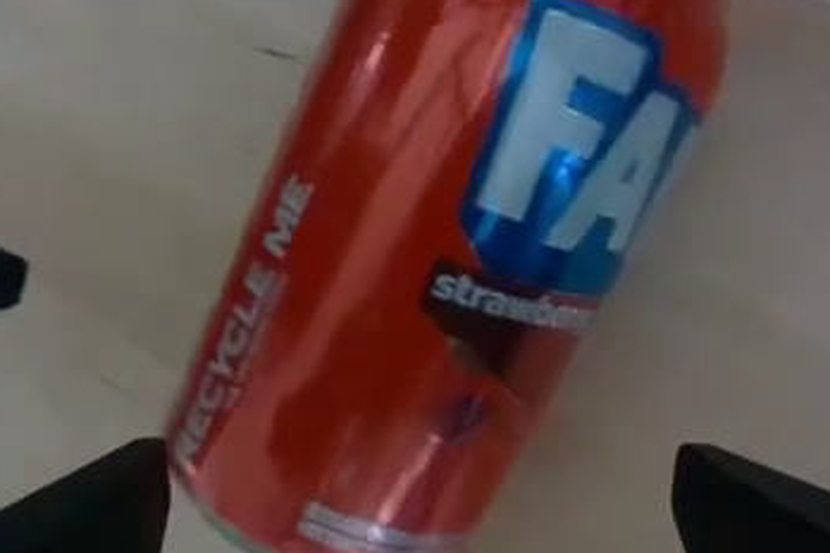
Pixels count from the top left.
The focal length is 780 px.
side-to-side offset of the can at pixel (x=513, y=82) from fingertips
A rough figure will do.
Probably 10 millimeters right.
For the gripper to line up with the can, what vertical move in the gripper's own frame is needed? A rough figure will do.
I'd say 54 millimeters up.
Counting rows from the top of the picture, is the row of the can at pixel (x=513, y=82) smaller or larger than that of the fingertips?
The row number is smaller for the can at pixel (x=513, y=82).
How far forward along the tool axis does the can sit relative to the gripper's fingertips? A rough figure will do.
Close to 23 millimeters.
